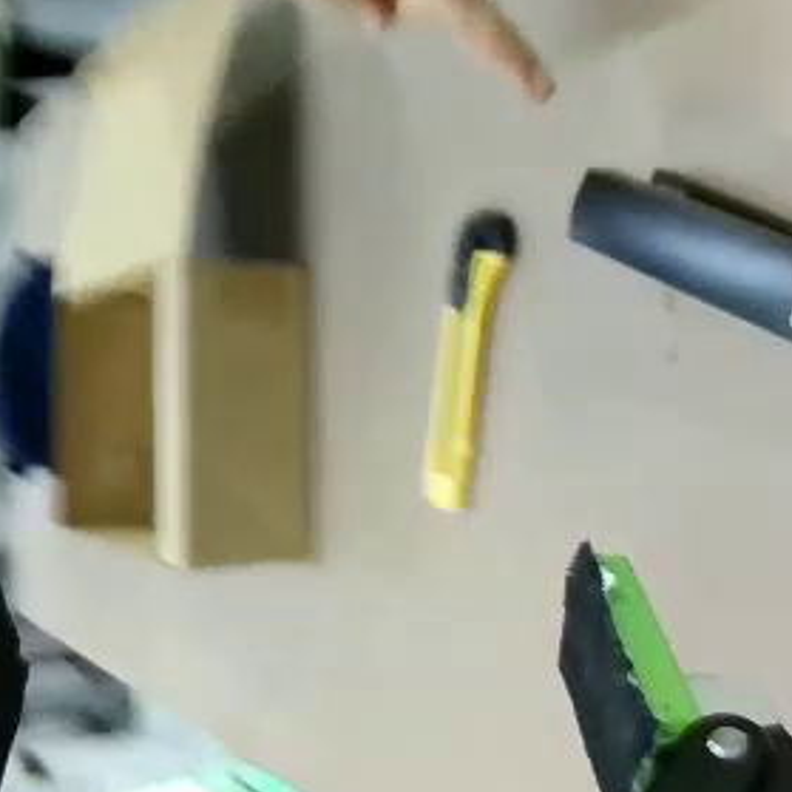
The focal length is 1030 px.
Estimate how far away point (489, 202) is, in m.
0.49
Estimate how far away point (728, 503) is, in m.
0.35
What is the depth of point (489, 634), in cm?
46.6
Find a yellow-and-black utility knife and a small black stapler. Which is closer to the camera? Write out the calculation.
Yellow-and-black utility knife: pixel (464, 381), depth ≈ 48.3 cm
Small black stapler: pixel (739, 268), depth ≈ 31.6 cm
Comparison: 31.6 < 48.3
Answer: small black stapler
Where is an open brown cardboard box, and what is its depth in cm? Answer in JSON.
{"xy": [180, 398], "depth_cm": 57.8}
